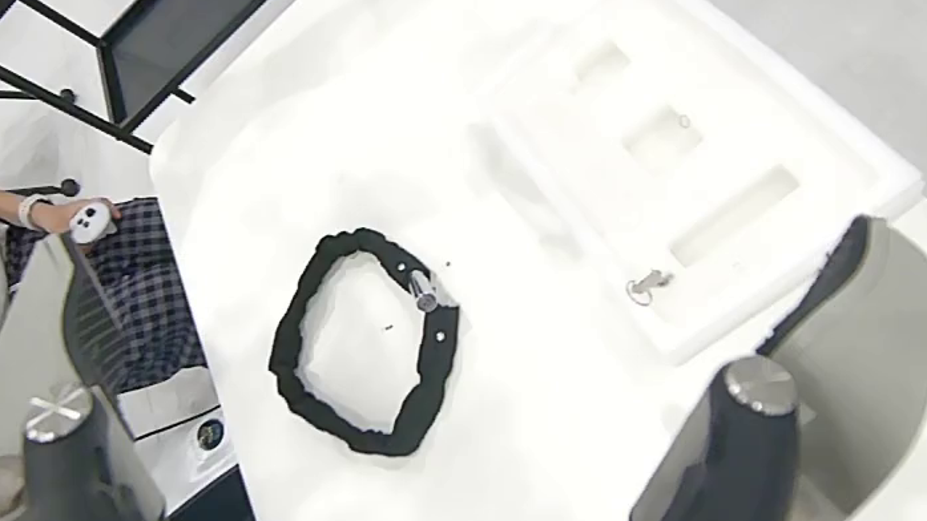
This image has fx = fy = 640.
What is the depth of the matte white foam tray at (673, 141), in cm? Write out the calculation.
Actual span: about 20.5 cm
Edge pixels: (570, 228), (789, 66)
Span in pixels = sqrt((789 - 570)^2 + (228 - 66)^2) = 272 px
Depth = focal length * actual span / span in pixels = 640 * 20.5 / 272 = 48.2 cm
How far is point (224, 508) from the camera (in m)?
0.952
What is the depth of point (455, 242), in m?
0.599
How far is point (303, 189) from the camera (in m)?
0.721
